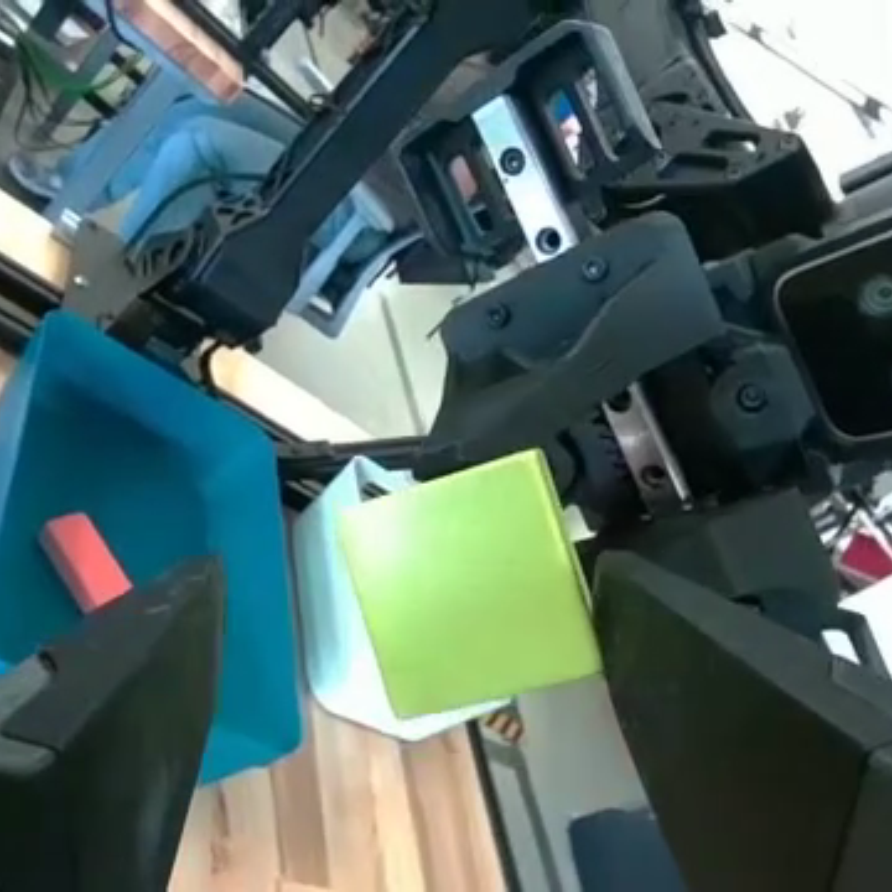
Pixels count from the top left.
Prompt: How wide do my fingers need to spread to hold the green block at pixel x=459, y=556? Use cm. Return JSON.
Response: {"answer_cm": 2.9}

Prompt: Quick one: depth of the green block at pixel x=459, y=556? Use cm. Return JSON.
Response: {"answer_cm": 10.8}

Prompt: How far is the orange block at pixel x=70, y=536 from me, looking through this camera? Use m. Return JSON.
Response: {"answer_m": 0.458}

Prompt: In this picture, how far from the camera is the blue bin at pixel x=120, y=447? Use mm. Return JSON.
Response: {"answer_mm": 557}

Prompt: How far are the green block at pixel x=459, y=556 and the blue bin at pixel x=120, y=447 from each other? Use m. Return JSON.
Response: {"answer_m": 0.482}

